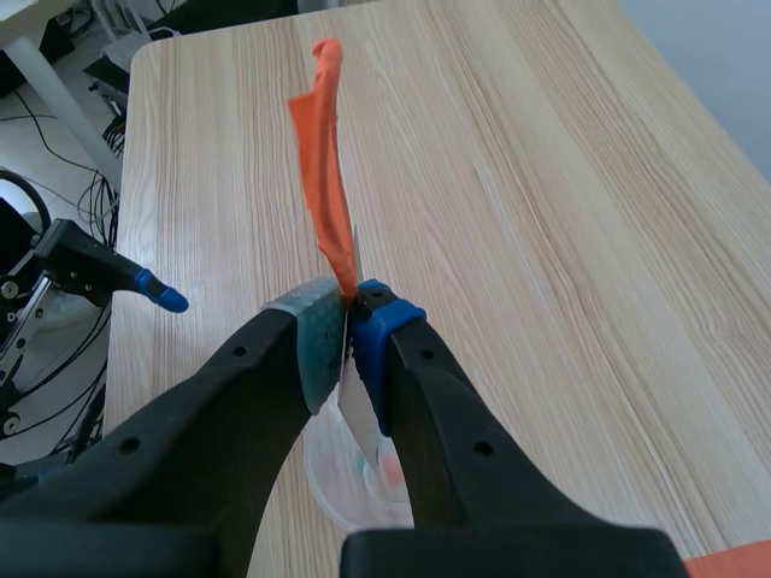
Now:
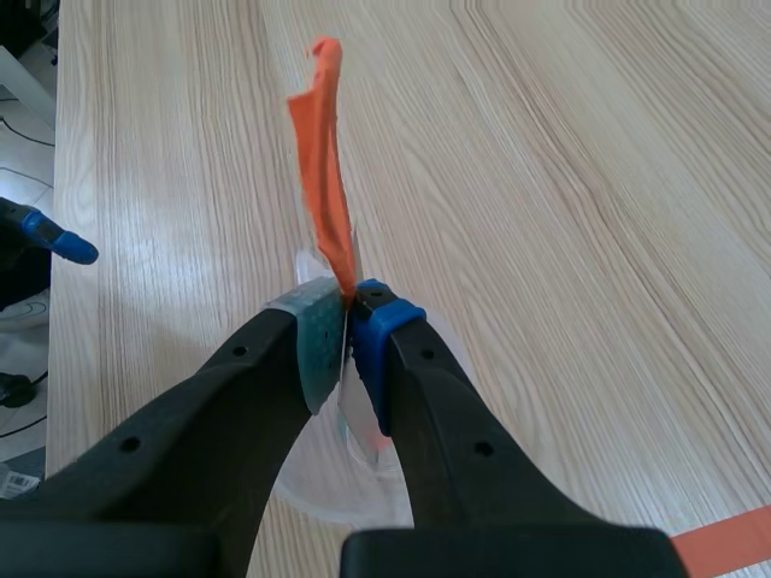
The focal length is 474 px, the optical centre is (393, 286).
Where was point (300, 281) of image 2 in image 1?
hidden
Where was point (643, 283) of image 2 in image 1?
[612, 368]
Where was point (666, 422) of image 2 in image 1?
[622, 483]
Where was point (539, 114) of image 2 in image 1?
[539, 215]
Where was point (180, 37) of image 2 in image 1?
[238, 106]
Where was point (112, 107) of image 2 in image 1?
[174, 161]
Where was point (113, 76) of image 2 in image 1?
[177, 133]
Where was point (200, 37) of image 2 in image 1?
[256, 108]
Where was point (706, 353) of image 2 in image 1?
[656, 430]
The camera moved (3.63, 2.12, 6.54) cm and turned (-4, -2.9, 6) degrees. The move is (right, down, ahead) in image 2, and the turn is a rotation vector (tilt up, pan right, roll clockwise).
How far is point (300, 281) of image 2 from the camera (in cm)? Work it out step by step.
Same point in image 1: hidden, so can't triangulate
Estimated depth: about 32.0 cm
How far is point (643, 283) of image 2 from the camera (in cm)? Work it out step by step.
Same point in image 1: (612, 368)
Lens distortion: small
Corrected for the turn = (612, 368) rotated by (4, 2.9, -6) degrees = (646, 311)
Disparity in y = 311 - 283 = 28 px
Pixels from centre = 311 - 286 = 25 px
Depth = (focal length * move down - pixels from centre * move ahead) / disparity = (474 * 2.12 - 25 * 6.54) / 28 = (1004.88 - 163.5) / 28 = 841.38 / 28 = 30.0 cm
